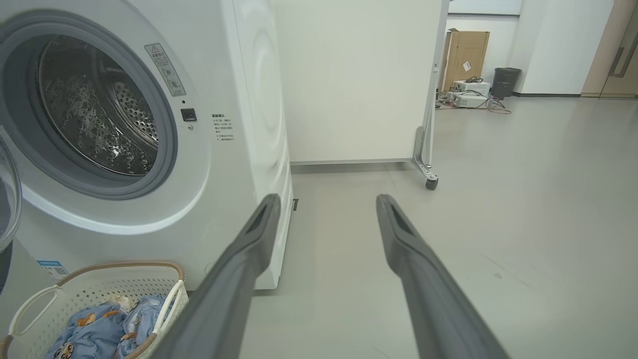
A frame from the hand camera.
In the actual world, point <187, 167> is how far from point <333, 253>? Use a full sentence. Going straight from point <187, 167> to point <333, 253> covers 45.7 centimetres.
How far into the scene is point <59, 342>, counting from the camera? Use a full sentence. The estimated depth of point <59, 342> from the camera is 44.5 centimetres.
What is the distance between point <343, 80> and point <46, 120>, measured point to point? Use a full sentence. From point <343, 80> to point <46, 120> it is 84.7 centimetres.
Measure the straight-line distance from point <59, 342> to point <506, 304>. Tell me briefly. Straight-line distance, point <59, 342> to point <506, 304>: 95.2 centimetres.
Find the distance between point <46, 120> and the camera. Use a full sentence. From the look of it, point <46, 120> is 45.7 centimetres from the camera.
